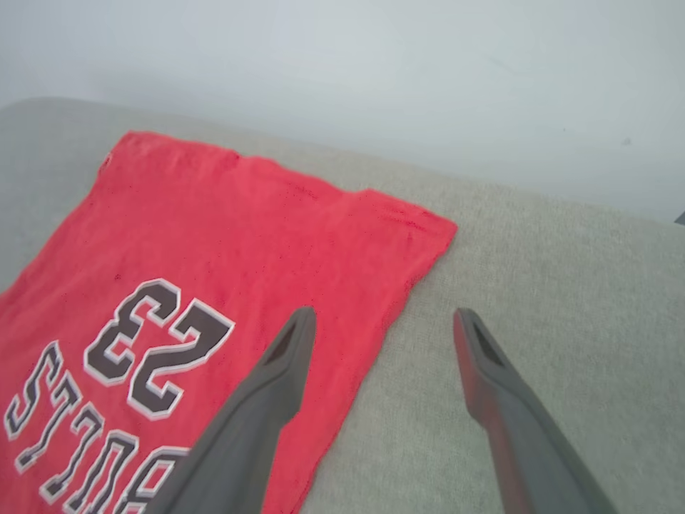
### As seen in the photo, which lies farther from the camera: the pale wall at <423, 71> or the spot at <347, 275>?
The pale wall at <423, 71>.

### As seen in the photo, which lies farther from the camera: the spot at <307, 108> or the spot at <217, 366>?
The spot at <307, 108>.

### Depth estimate for the spot at <110, 467>, please. (Unit: mm)
Roughly 234 millimeters.

### Report the point-to-point distance between the pale wall at <423, 71> and the spot at <304, 480>. (Unit: mm)
Roughly 350 millimeters.

### Checking: how far is the spot at <435, 365> from my camera right now? (Unit: mm)
Roughly 221 millimeters.

